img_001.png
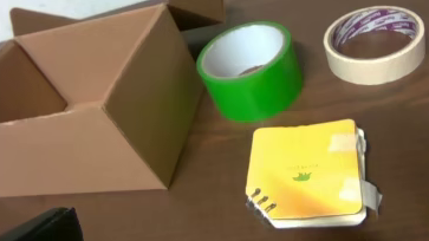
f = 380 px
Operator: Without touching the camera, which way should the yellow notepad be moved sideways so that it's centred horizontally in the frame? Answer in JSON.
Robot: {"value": "left"}
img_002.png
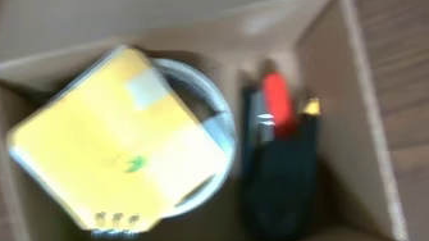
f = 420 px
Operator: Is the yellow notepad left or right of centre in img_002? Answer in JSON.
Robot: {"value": "left"}
